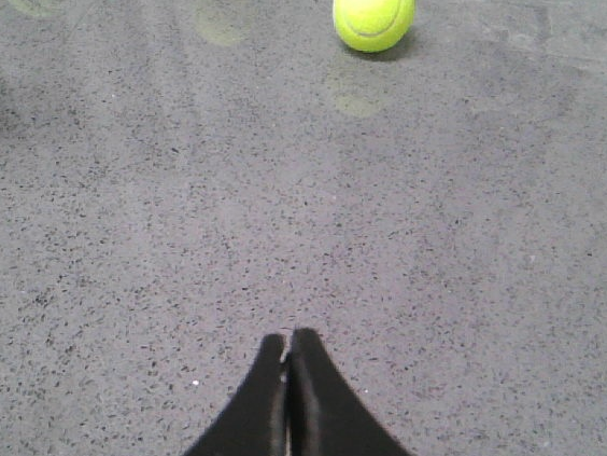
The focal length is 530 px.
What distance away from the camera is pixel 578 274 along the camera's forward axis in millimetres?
312

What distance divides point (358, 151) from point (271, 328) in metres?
0.156

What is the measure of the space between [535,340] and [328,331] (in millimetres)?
107

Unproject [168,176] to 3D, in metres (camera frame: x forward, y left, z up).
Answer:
(0.342, 0.088, 0.034)

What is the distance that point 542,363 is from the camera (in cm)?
27.1

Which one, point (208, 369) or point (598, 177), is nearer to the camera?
point (208, 369)

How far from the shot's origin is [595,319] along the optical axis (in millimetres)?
292

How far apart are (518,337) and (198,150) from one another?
228mm

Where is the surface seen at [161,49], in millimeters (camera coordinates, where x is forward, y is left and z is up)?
(444, 119, 150)

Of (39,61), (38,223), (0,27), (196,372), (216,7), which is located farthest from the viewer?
(216,7)

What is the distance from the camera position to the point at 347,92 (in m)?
0.422

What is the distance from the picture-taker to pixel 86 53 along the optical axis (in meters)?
0.431

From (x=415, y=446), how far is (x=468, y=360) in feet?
0.179

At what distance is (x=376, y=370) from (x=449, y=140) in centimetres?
19.7

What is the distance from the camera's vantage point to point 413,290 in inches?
11.62

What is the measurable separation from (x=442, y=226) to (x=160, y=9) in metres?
0.337

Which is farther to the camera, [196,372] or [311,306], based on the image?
[311,306]

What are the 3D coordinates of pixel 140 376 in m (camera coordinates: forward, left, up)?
(0.249, 0.077, -0.070)

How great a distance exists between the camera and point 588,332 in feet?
0.939

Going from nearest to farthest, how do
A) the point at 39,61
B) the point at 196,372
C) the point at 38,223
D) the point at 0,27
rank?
the point at 196,372 < the point at 38,223 < the point at 39,61 < the point at 0,27

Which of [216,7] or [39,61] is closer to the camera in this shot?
[39,61]

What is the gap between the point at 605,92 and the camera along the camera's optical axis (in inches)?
17.72

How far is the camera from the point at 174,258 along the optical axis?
297 mm
